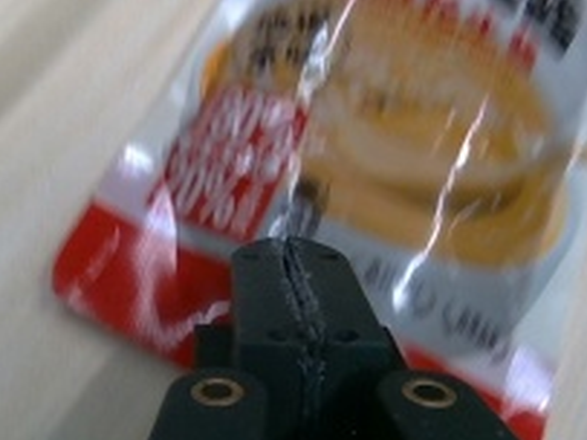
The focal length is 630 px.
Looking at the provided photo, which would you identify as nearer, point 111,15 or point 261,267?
point 261,267

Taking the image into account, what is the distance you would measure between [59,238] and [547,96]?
10.3 centimetres

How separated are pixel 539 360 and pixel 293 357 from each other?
71 millimetres

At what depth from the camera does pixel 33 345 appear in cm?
11.1

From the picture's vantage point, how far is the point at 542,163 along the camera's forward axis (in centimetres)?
13.0

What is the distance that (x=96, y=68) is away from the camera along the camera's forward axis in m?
0.136

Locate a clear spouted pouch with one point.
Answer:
(397, 123)

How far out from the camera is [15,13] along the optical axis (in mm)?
137

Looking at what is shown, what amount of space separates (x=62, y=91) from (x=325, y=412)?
0.095 meters

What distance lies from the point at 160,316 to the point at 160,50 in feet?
0.207

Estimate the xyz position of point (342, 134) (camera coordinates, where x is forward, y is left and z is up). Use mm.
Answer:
(120, -9, 16)

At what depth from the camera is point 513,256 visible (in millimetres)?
123

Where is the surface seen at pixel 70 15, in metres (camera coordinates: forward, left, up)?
(0.139, 0.051, 0.046)

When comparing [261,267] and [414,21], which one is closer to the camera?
[261,267]

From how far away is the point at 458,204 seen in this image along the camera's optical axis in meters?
0.121

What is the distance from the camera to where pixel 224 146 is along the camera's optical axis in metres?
0.120

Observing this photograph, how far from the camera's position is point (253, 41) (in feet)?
0.418
